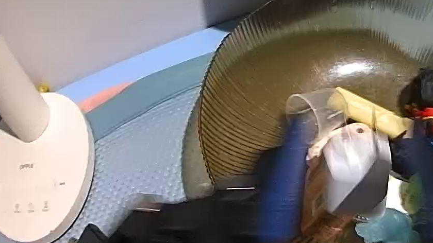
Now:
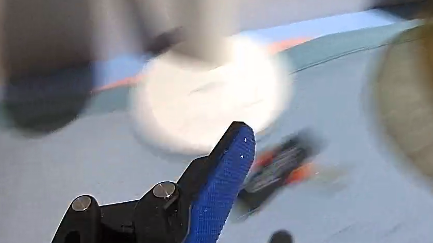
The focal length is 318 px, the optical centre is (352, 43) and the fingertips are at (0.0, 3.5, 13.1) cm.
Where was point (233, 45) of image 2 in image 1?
[49, 109]
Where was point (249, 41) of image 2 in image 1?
[67, 100]
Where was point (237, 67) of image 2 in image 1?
[50, 137]
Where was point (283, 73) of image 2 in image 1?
[91, 140]
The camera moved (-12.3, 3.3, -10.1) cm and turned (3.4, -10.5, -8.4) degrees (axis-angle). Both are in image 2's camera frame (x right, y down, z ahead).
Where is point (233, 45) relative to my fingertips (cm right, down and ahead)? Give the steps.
Same point in image 1: (49, 109)
Lens distortion: too large to triangulate
Depth ~ 32.0 cm
Right of the camera ~ -12.6 cm
Down from the camera ~ 0.3 cm
Offset = (right, down, depth) - fingertips = (-12.6, 0.3, 32.0) - (0.0, 3.5, 13.1) = (-12.6, -3.2, 18.9) cm
Would the fingertips close on that exact spot? no
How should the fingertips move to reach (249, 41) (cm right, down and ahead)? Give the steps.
Same point in image 1: (67, 100)
Lens distortion: too large to triangulate
Depth ~ 34.8 cm
Right of the camera ~ -11.7 cm
Down from the camera ~ -0.1 cm
Offset = (right, down, depth) - fingertips = (-11.7, -0.1, 34.8) - (0.0, 3.5, 13.1) = (-11.7, -3.6, 21.7) cm
Would the fingertips close on that exact spot? no
